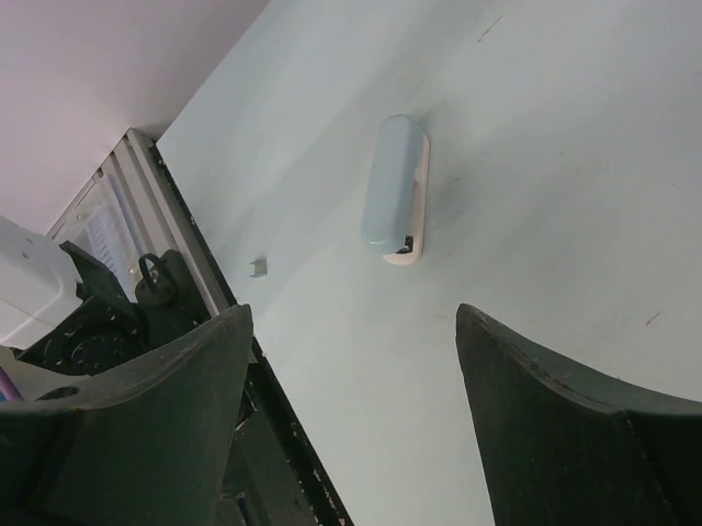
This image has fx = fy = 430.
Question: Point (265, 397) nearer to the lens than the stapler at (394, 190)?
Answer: no

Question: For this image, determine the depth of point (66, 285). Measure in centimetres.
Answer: Roughly 28.0 cm.

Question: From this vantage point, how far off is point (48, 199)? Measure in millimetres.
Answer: Looks like 575 mm.

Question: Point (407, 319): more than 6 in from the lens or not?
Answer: yes

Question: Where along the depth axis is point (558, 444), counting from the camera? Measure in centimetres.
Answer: Looks like 7.2 cm.

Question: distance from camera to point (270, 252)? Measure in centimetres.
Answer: I'd estimate 39.4 cm.

